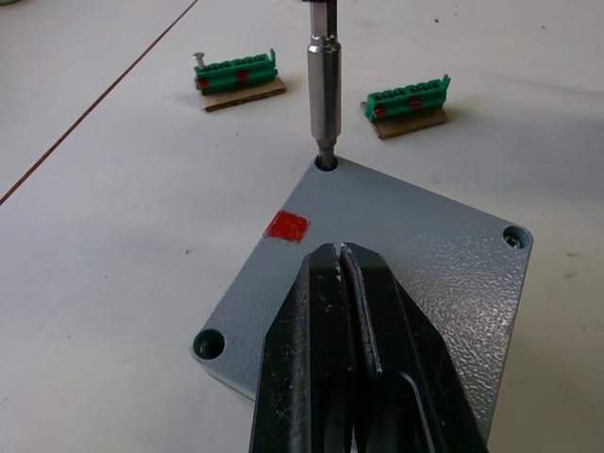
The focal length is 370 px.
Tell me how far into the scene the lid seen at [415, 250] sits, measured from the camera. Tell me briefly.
Looks like 10.6 centimetres.
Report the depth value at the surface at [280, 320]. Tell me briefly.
Roughly 7.2 centimetres from the viewpoint.
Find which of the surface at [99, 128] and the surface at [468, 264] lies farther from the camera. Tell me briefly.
The farther one is the surface at [99, 128].
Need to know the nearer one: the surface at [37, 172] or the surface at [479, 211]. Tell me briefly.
I'd say the surface at [479, 211].
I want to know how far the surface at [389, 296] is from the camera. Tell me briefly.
7.2 centimetres from the camera.
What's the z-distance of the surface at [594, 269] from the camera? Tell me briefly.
It's about 16.0 centimetres away.
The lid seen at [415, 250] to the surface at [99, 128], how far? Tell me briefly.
About 19.1 centimetres, straight-line.
